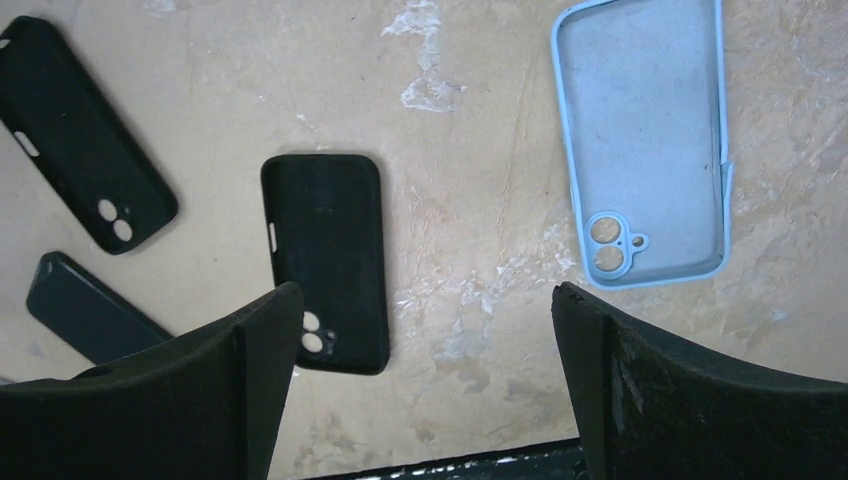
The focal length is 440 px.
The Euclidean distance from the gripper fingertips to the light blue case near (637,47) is 167mm.
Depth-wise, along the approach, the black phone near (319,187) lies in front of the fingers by 117mm.
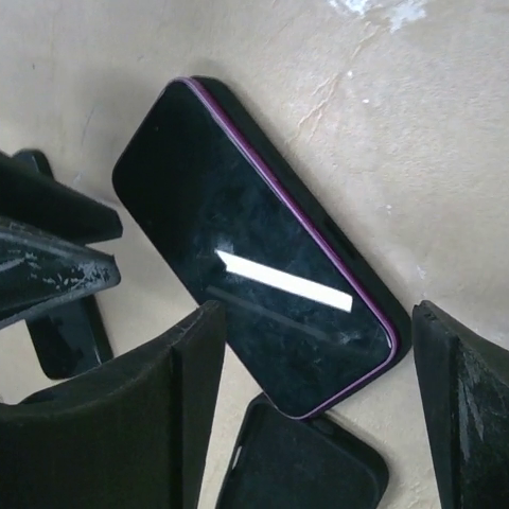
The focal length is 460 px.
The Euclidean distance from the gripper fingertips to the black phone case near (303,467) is 118mm.
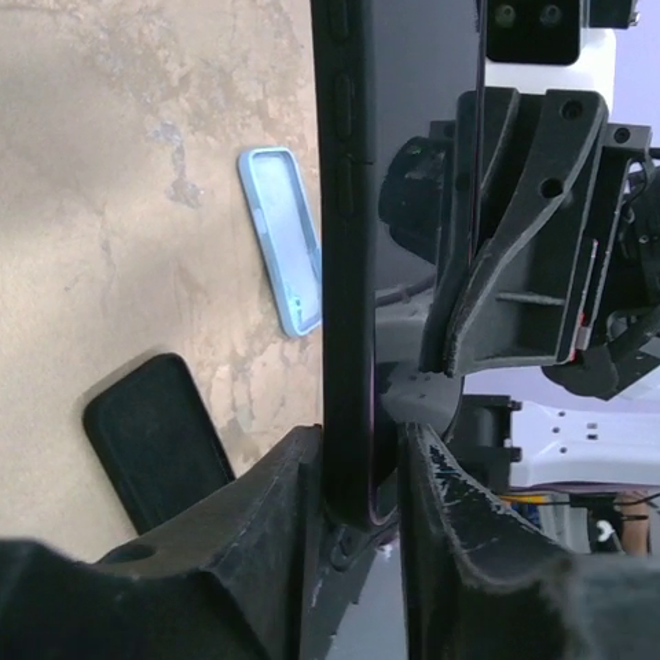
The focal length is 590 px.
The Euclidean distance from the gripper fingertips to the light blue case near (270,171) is 383mm.
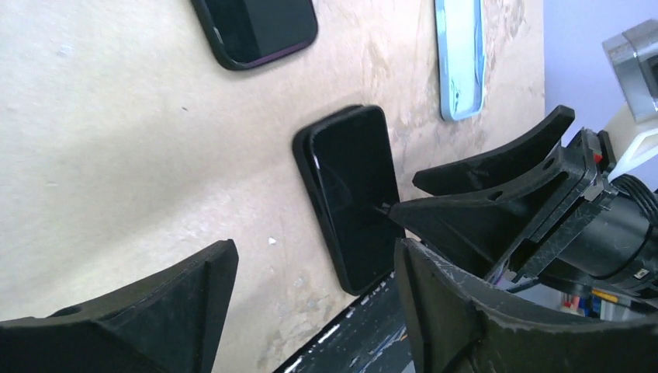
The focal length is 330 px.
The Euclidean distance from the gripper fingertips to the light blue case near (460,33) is 311mm.
